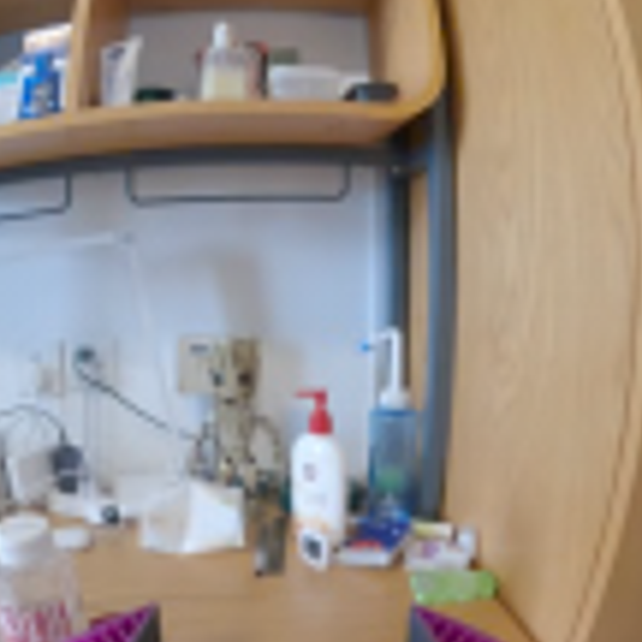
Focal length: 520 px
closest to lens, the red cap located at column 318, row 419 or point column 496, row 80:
point column 496, row 80
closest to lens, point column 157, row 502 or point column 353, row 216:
point column 157, row 502
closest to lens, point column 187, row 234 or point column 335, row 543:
point column 335, row 543
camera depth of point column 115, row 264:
74.9 cm
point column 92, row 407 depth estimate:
75.2 cm
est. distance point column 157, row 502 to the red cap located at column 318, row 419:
22.0 cm
